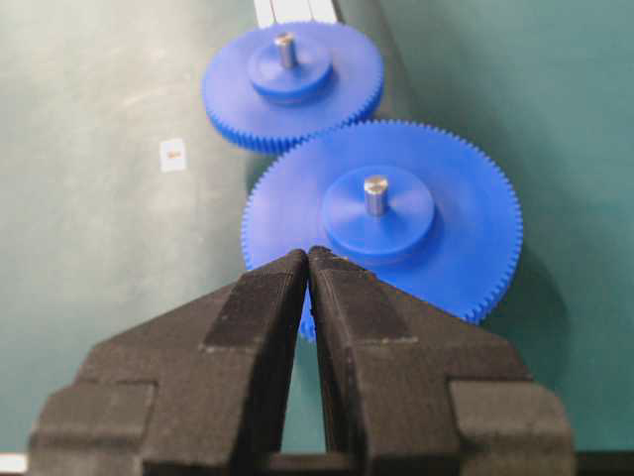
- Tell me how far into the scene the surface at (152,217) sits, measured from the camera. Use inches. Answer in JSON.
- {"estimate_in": 17.0}
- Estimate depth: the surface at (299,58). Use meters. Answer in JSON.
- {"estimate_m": 0.414}
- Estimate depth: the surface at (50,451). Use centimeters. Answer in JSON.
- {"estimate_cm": 6.7}
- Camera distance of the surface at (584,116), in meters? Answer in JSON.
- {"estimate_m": 0.435}
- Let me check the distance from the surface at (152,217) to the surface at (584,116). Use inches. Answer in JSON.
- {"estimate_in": 11.8}
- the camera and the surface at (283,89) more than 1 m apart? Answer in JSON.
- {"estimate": false}
